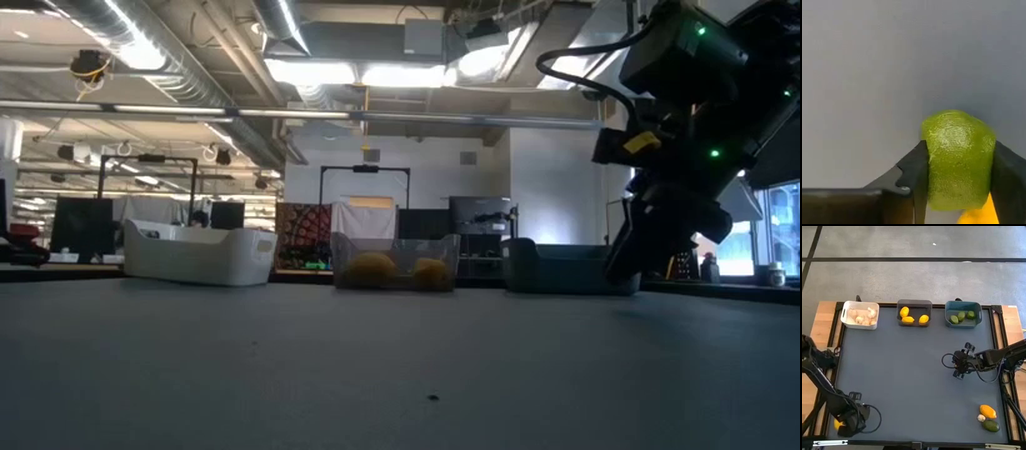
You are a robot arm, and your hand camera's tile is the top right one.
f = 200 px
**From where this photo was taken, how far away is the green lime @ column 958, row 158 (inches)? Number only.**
3.5

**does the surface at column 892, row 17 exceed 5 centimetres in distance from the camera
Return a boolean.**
true

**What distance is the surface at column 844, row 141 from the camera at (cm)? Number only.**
13.4

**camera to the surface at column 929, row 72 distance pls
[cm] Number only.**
11.5

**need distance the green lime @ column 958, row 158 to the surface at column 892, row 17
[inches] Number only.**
3.0

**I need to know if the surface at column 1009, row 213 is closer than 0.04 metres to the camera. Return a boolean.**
false

